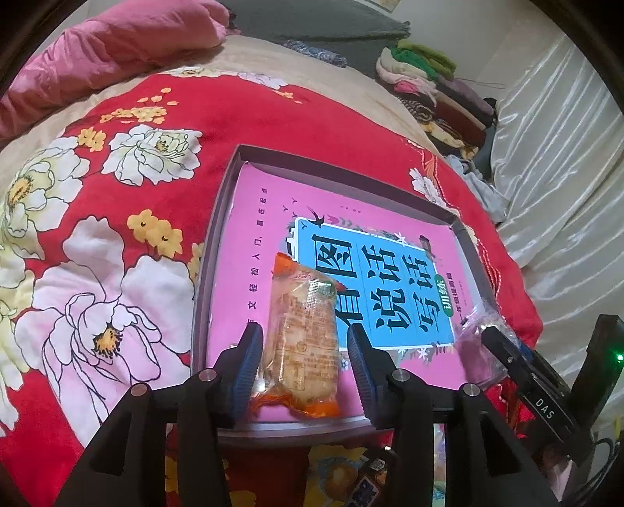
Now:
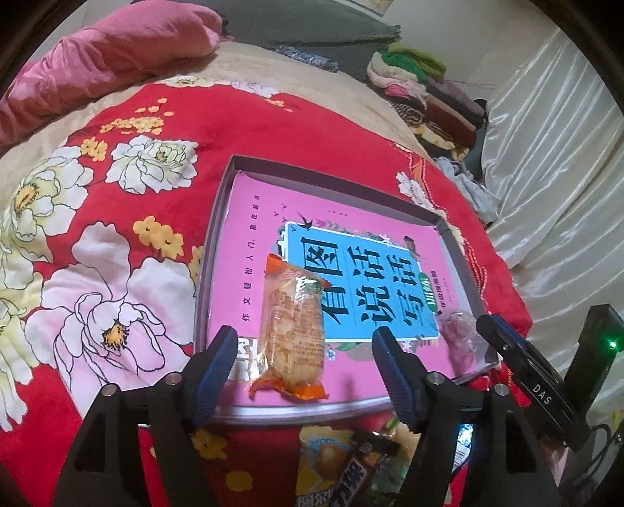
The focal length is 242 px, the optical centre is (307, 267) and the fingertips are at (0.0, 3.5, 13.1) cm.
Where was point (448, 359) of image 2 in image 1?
[462, 366]
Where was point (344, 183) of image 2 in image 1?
[358, 178]
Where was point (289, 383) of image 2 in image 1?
[299, 401]
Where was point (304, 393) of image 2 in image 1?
[314, 410]
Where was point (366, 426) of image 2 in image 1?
[379, 441]
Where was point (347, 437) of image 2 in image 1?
[359, 454]
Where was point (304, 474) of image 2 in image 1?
[312, 494]
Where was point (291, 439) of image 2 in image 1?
[298, 459]
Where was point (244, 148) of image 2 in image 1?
[250, 139]
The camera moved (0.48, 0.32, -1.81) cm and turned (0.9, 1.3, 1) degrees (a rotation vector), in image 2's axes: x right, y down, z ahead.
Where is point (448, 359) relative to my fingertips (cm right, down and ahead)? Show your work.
Same point in image 1: (462, 366)
Lens distortion: too large to triangulate
Estimated depth: about 21.2 cm
Right of the camera: about 15.1 cm
Down from the camera: about 9.8 cm
Offset = (right, down, depth) - fingertips = (15.1, 9.8, 21.2) - (0.0, 3.5, 13.1) = (15.1, 6.3, 8.1) cm
Would closing now pinch that exact spot? no
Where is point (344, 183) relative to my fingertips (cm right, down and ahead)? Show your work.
Same point in image 1: (358, 178)
Lens distortion: small
Without the rotation = (358, 178) rotated by (-0.9, -1.3, -1) degrees = (351, 182)
Parallax in x = 351 - 344 = 7 px, too small to triangulate
Estimated depth: about 26.4 cm
Right of the camera: about 4.3 cm
Down from the camera: about -9.6 cm
Offset = (right, down, depth) - fingertips = (4.3, -9.6, 26.4) - (0.0, 3.5, 13.1) = (4.3, -13.1, 13.3) cm
Would closing now pinch that exact spot? no
